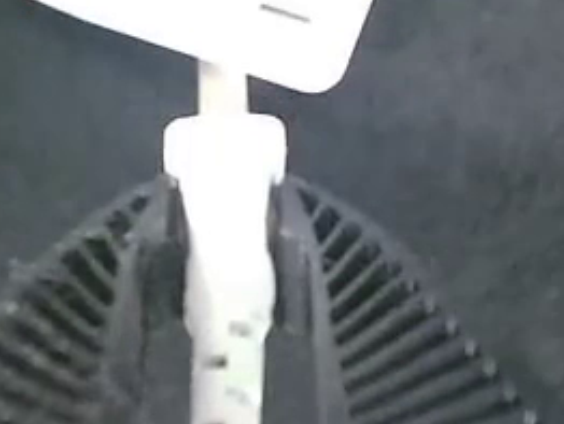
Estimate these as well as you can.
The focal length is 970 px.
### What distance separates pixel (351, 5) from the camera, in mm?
117 millimeters.

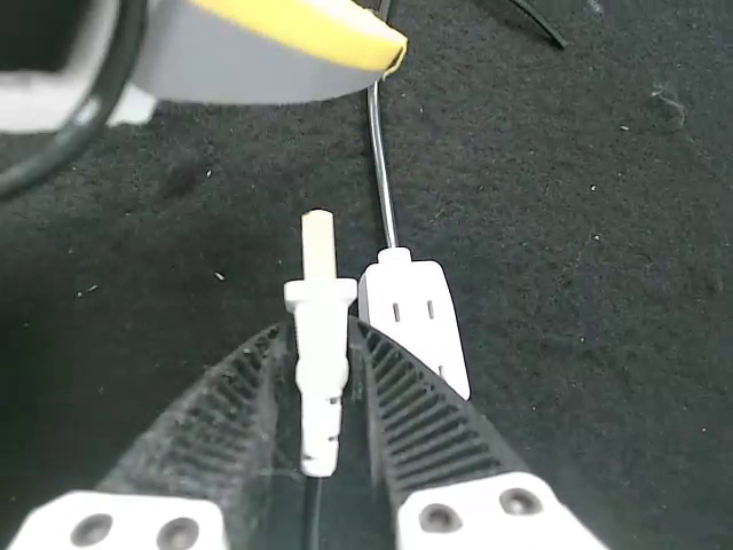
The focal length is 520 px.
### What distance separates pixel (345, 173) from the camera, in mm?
206 millimeters.

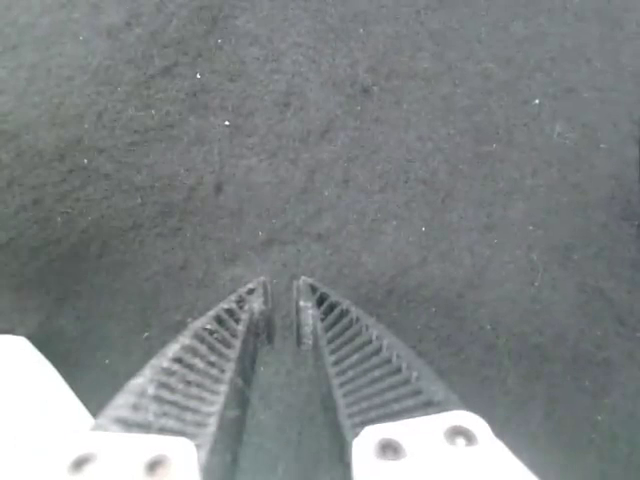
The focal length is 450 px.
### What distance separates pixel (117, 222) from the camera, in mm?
168 millimeters.

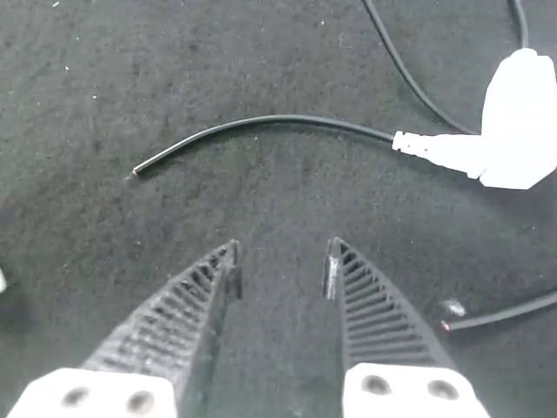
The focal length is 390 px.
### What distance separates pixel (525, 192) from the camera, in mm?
176 millimeters.

